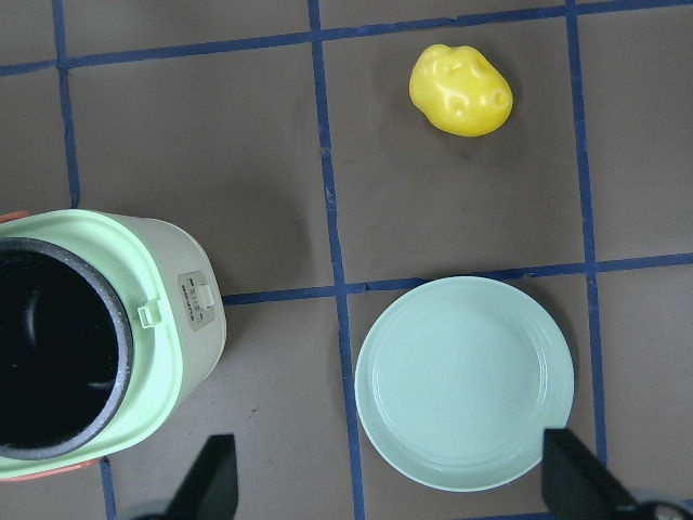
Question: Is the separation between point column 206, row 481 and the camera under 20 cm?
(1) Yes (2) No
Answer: 1

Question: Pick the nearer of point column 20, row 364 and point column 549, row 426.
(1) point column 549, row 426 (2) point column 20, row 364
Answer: 2

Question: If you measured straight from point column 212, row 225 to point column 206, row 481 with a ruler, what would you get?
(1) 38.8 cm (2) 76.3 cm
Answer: 1

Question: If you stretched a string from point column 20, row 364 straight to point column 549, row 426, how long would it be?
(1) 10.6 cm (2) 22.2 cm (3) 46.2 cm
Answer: 3

